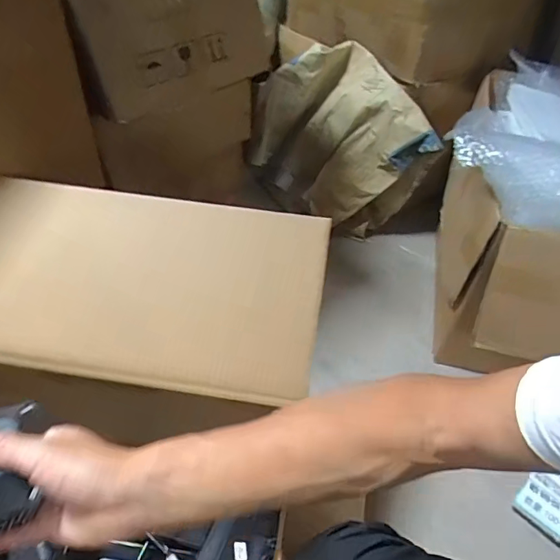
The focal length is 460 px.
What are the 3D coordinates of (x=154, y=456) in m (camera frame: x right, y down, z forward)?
(-0.093, 0.131, 0.344)

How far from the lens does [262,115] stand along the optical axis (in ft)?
3.913

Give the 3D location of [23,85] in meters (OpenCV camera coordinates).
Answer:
(-0.392, -0.297, 0.710)

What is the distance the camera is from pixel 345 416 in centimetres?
36.8

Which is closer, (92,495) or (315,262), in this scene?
(92,495)

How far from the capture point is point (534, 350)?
787mm

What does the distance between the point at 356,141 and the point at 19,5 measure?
711mm

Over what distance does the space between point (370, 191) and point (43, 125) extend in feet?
2.359

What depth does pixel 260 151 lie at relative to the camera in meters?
1.249

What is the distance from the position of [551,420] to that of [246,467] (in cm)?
20.9

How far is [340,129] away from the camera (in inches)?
43.79

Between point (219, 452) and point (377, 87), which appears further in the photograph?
point (377, 87)

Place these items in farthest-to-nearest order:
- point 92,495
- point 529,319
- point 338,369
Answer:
1. point 338,369
2. point 529,319
3. point 92,495

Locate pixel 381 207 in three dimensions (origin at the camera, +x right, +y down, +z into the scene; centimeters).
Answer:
(25.7, -18.5, 117.7)

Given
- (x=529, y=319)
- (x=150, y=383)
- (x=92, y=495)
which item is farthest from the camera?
(x=529, y=319)

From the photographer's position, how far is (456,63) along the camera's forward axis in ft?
3.248

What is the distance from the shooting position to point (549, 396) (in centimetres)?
29.3

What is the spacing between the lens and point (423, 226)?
122.9cm

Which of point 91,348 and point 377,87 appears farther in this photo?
point 377,87

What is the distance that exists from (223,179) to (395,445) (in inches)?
41.54

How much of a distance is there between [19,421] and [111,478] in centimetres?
11.4

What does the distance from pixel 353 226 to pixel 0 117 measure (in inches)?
31.67

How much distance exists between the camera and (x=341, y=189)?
1.140 meters
